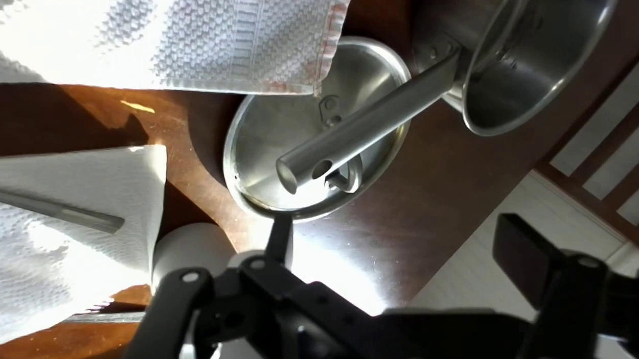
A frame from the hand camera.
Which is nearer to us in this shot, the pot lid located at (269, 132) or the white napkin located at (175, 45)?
The white napkin.
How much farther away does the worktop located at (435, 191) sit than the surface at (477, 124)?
Approx. 8.8 inches.
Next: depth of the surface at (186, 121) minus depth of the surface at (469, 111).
Approx. -1.9 inches.
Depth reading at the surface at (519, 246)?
Approx. 5.5 inches.
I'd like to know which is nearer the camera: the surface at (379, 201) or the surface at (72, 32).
The surface at (72, 32).
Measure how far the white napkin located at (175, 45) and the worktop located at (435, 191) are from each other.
Approx. 16.0 inches.
